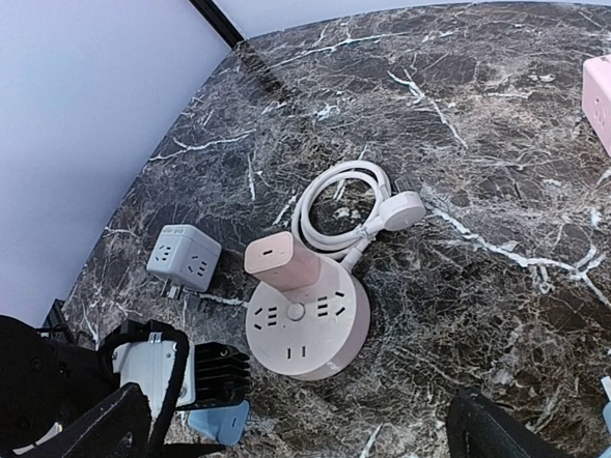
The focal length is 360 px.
What's the range from the camera to the surface at (264, 425)?

10.4 inches

Please tell me whether the surface at (442, 204) or the surface at (476, 61) is farther from the camera.

the surface at (476, 61)

What's the depth to the surface at (395, 286)?

10.7 inches

What's the camera's distance to the surface at (449, 347)?

8.9 inches

What's the distance to the surface at (145, 73) from the camera position?

25.8 inches

Depth estimate for the surface at (292, 425), please.

10.0 inches

